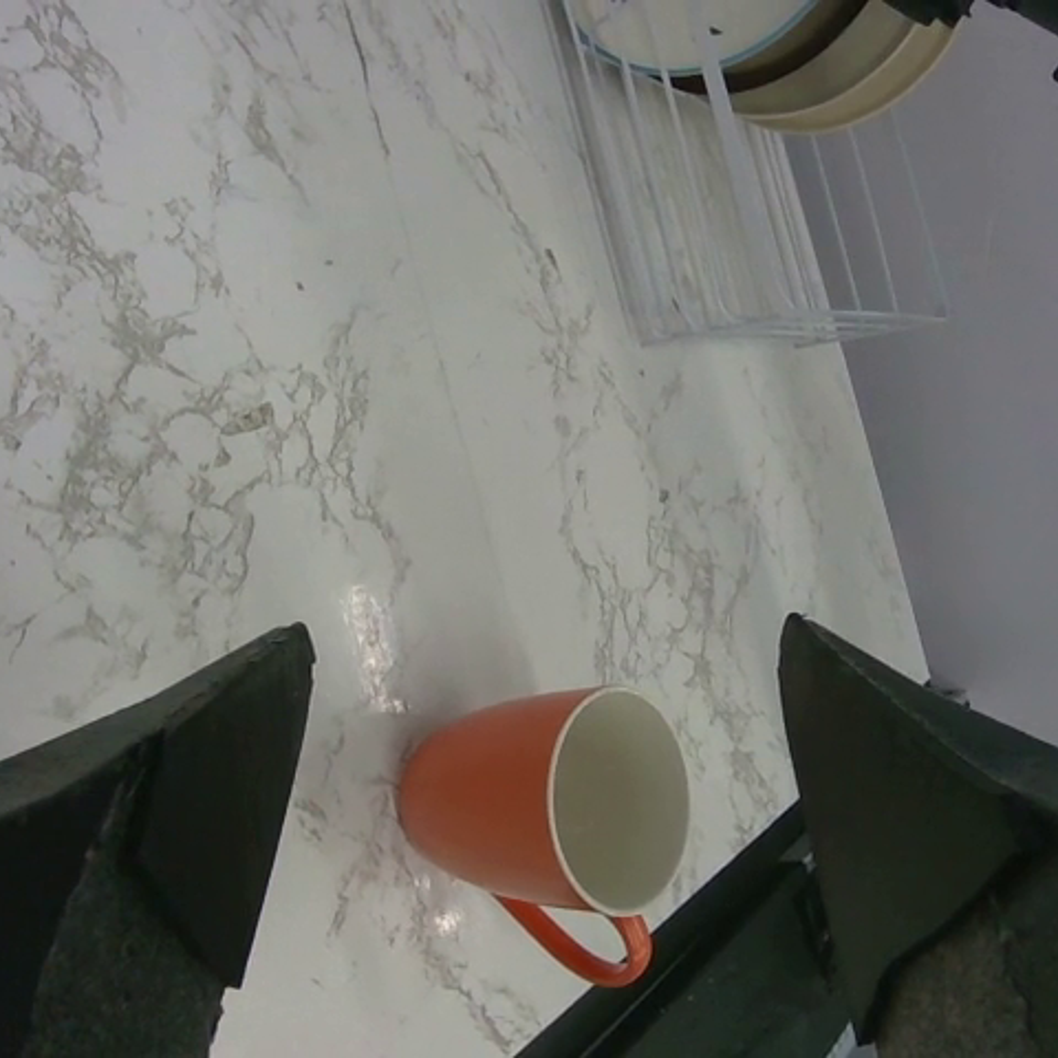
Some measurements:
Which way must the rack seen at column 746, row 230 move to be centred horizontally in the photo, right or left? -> left
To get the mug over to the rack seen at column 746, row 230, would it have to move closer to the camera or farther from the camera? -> farther
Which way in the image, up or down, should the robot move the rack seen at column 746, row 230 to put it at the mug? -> down
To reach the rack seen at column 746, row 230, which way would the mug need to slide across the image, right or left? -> right
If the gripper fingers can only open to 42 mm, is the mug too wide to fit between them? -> yes
